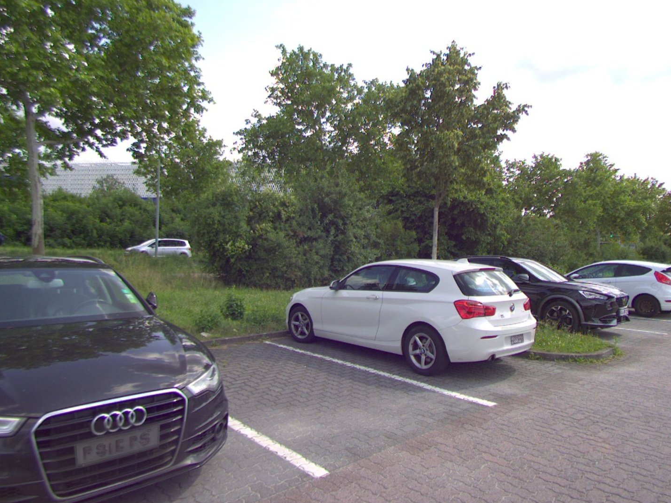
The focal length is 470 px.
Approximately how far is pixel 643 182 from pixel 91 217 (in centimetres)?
7045

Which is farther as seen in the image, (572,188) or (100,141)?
(572,188)

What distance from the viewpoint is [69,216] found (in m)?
46.6

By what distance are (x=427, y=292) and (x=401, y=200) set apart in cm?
1549

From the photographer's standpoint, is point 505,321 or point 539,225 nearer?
point 505,321

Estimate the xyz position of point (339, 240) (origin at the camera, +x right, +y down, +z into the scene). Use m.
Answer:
(0.16, -0.38, 16.47)

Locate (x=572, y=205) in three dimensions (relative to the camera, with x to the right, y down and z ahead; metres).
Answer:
(23.81, -4.43, 46.83)

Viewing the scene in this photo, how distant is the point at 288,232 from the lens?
15055 millimetres

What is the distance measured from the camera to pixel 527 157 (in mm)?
49268

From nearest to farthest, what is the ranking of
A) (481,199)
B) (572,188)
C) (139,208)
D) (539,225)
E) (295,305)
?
1. (295,305)
2. (481,199)
3. (539,225)
4. (572,188)
5. (139,208)

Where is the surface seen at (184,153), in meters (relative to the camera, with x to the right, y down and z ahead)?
(-11.94, -7.47, 37.21)

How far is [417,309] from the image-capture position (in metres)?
6.07

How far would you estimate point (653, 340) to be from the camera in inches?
338

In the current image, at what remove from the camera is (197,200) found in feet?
48.7

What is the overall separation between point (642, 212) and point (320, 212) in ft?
180

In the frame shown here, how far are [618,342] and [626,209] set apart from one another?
57970mm

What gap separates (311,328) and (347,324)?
0.95 metres

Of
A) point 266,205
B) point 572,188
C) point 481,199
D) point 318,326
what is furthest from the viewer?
point 572,188

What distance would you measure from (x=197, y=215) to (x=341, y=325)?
905 cm

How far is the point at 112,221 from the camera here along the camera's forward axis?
162 feet

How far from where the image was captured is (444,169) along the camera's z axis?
8333 mm

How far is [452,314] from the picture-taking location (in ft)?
18.7

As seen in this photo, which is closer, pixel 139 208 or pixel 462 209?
pixel 462 209
